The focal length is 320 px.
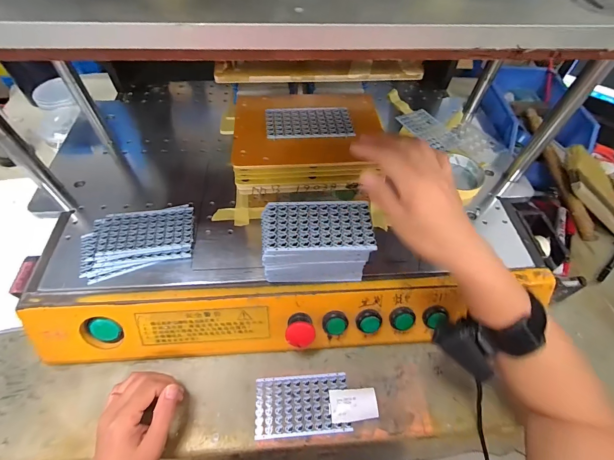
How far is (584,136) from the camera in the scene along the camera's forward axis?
0.58 metres

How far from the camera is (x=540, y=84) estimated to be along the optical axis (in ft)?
2.09

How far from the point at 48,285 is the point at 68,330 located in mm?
60

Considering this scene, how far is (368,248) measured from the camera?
0.33 meters

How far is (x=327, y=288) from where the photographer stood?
1.266ft

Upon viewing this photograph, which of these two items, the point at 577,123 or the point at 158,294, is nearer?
the point at 158,294

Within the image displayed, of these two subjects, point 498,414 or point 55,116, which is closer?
point 498,414

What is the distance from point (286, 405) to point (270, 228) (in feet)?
0.73

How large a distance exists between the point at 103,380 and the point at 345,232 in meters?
0.35

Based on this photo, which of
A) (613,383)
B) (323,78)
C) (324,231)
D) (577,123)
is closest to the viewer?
(323,78)

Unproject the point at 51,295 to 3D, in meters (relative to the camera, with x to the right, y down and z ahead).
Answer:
(-0.299, 0.076, 0.370)

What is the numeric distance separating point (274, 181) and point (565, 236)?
1.639ft

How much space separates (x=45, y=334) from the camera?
368 millimetres

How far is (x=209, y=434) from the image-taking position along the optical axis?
368 mm

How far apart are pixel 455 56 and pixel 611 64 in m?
0.25

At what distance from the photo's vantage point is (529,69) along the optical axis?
0.65m

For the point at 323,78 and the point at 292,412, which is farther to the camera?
the point at 292,412

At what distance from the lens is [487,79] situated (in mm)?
552

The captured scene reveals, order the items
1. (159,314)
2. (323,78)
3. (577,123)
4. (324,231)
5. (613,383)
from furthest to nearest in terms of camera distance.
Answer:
1. (577,123)
2. (613,383)
3. (159,314)
4. (324,231)
5. (323,78)

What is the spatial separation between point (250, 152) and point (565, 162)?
491 mm

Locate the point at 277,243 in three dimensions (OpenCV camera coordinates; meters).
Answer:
(-0.031, 0.014, 0.329)

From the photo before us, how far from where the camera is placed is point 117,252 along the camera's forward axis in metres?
0.40

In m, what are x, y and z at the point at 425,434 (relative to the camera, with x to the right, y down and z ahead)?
(0.140, 0.242, 0.374)
